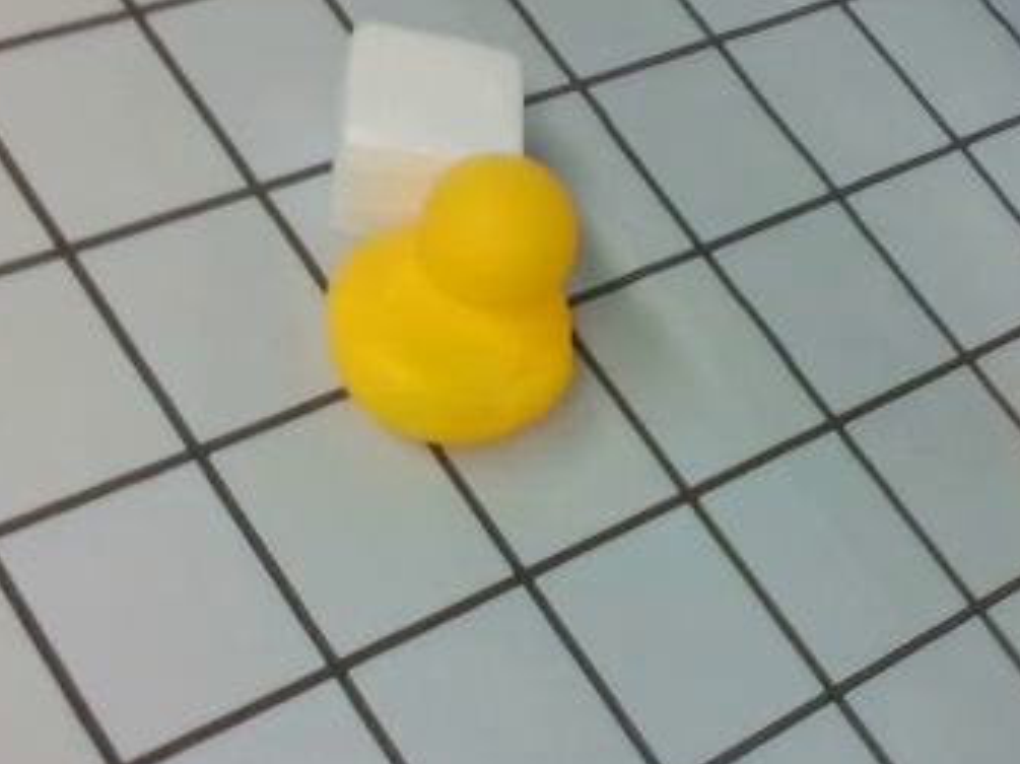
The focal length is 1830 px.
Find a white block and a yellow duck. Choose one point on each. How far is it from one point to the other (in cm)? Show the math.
White block: at (433, 101), depth ≈ 35.5 cm
Yellow duck: at (446, 305), depth ≈ 33.5 cm
Gap across the image ≈ 4.1 cm
Depth gap = 35.5 − 33.5 = 2.0 cm
Straight-line distance = √(gap across the image² + depth gap²) = √(4.1² + 2.0²) = 4.6 cm
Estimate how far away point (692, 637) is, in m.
0.343
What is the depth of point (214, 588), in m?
0.319
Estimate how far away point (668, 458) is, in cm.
36.2
